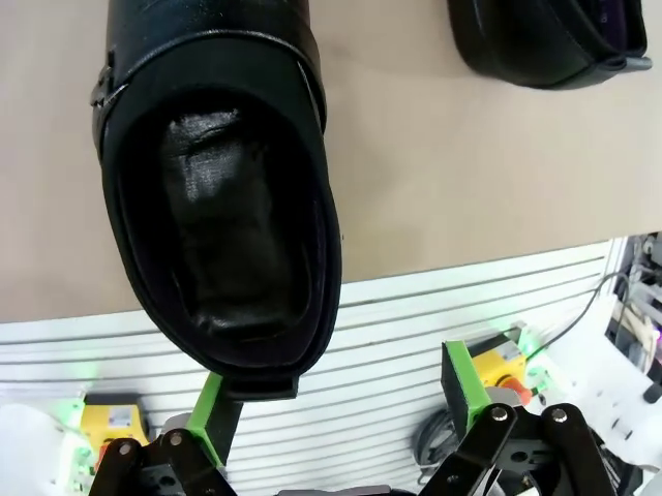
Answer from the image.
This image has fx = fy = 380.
Estimate the camera's range to pixel (x=417, y=185). A rough figure will do. Tell me briefly.
=> Close to 8 inches.
As seen in the photo, which lies farther from the camera: pixel (x=293, y=115) or pixel (x=564, y=42)? Tell me briefly.
=> Pixel (x=564, y=42) is farther.
At what distance from the camera does pixel (x=583, y=152) appear? A rough figure will do. Tell me briefly.
=> Maybe 9 inches.
I want to know how far pixel (x=256, y=455) is from the camera. A rough figure will do. Tell me briefly.
=> Looks like 19 inches.
Which is nearest the camera out of pixel (x=124, y=237) and pixel (x=224, y=362)? Tell me briefly.
=> Pixel (x=124, y=237) is closer to the camera.
